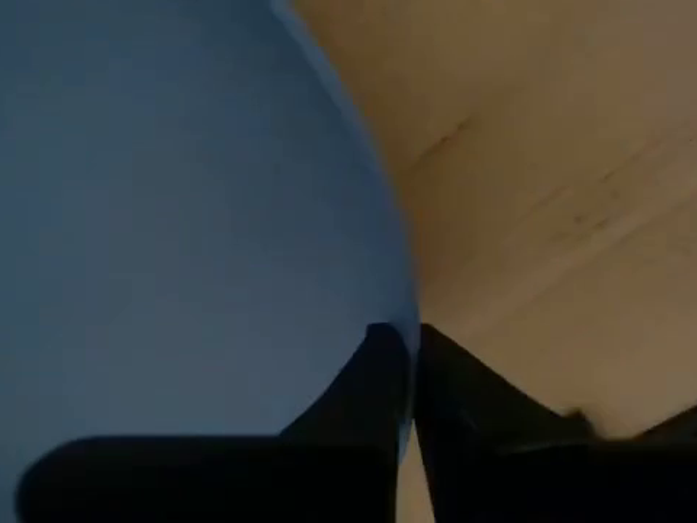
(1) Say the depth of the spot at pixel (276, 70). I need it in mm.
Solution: 102
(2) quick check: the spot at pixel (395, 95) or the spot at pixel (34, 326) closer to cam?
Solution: spot at pixel (395, 95)
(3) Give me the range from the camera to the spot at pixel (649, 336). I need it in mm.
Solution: 128
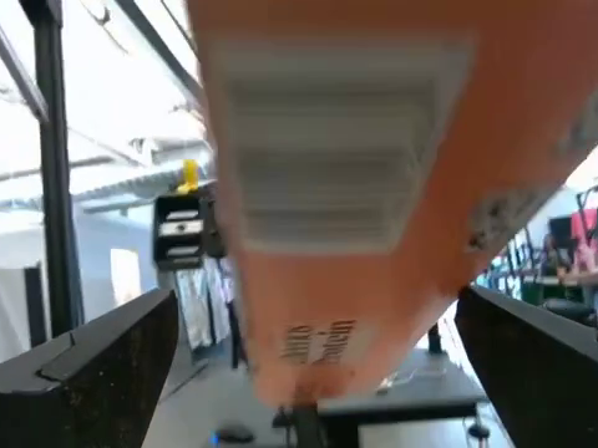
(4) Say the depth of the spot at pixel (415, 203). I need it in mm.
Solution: 75
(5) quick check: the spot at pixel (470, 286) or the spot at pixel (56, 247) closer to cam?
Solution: spot at pixel (470, 286)
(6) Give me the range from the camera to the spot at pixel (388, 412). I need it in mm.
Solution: 1070
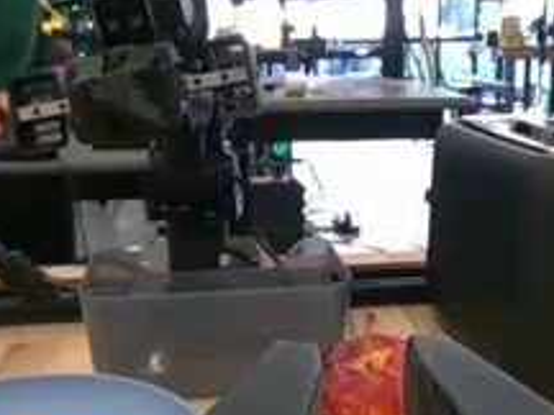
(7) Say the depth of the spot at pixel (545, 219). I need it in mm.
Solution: 528
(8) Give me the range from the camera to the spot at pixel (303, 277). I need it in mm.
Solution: 645
